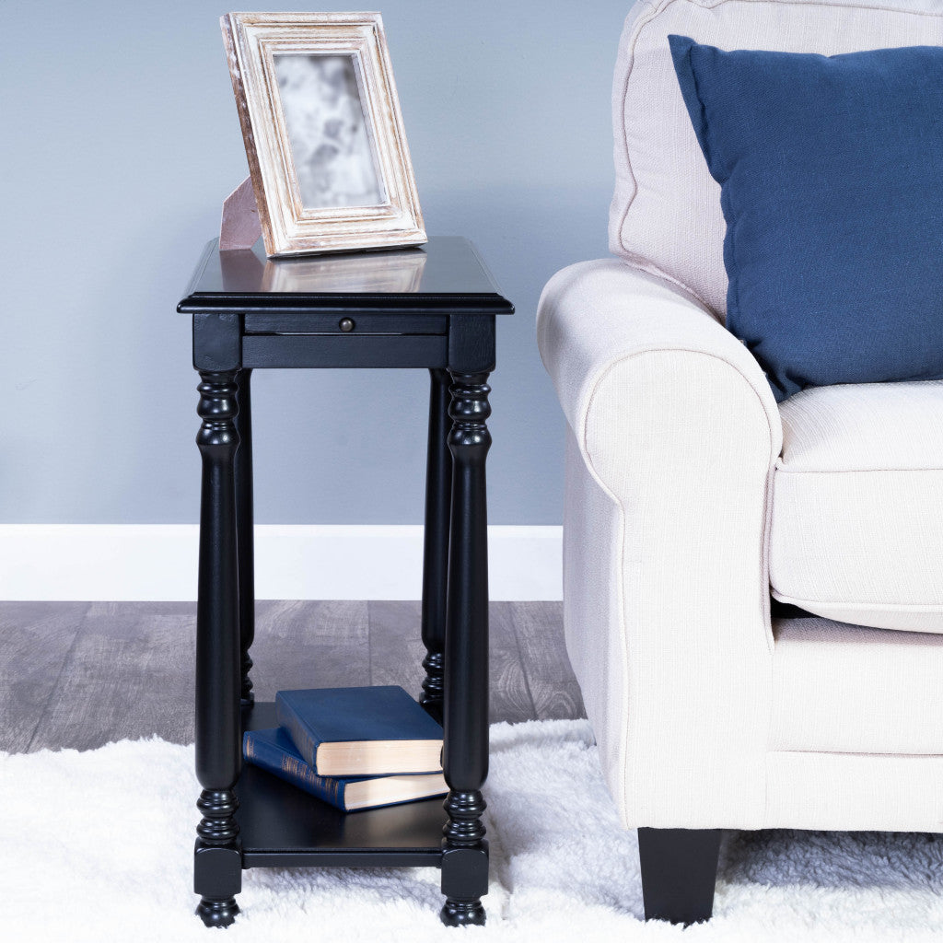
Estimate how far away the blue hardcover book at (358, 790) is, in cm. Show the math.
Opposite edges: (243, 738), (444, 794)
Real span ≈ 21.5 cm
Apparent span = √((444 − 243)² + (794 − 738)²) = 209 px
Focal length ≈ 3300 px
Distance from the camera = focal length × real span / apparent span = 3300 × 21.5 / 209 = 339.5 cm
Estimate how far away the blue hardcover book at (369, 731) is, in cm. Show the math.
Opposite edges: (288, 734), (441, 727)
Real span ≈ 15.8 cm
Apparent span = √((441 − 288)² + (734 − 727)²) = 153 px
Distance from the camera = focal length × real span / apparent span = 3300 × 15.8 / 153 = 340.8 cm
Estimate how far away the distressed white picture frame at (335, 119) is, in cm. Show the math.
Opposite edges: (299, 12), (348, 251)
Real span ≈ 25.6 cm
Apparent span = √((348 − 299)² + (251 − 12)²) = 244 px
Distance from the camera = focal length × real span / apparent span = 3300 × 25.6 / 244 = 346.2 cm
